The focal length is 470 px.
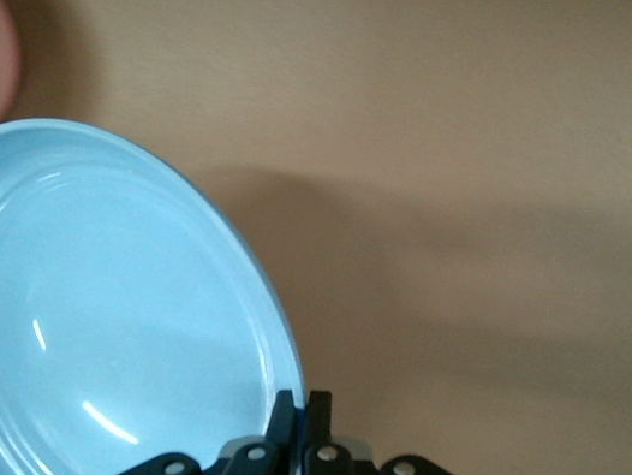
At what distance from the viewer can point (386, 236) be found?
29.0 cm

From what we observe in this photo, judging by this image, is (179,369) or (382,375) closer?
(179,369)

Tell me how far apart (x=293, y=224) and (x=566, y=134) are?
17.1 cm

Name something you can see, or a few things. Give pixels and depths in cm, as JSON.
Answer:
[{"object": "plate", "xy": [106, 333], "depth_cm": 16.8}]

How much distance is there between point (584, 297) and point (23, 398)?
0.980ft

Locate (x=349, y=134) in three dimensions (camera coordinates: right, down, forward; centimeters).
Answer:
(2.0, -6.2, 28.2)

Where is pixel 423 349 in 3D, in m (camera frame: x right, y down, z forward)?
(0.071, 0.074, 0.301)

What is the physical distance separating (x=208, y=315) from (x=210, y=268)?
0.017 m

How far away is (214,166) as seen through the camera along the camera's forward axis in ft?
0.979

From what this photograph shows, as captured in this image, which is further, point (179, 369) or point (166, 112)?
point (166, 112)

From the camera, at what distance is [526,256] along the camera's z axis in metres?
0.281

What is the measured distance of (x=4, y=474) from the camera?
0.590ft

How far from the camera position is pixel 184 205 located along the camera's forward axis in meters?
0.141

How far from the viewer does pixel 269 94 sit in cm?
28.5

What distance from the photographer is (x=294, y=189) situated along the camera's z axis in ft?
0.961

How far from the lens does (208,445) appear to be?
16.4 centimetres

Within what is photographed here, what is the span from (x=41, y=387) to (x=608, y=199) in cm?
30.4

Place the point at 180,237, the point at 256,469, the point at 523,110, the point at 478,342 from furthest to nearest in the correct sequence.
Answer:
the point at 478,342 → the point at 523,110 → the point at 180,237 → the point at 256,469
